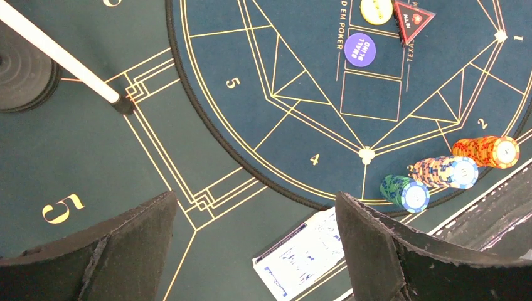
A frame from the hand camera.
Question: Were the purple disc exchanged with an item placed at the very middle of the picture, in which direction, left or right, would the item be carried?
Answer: right

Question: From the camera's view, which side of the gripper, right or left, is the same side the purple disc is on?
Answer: right

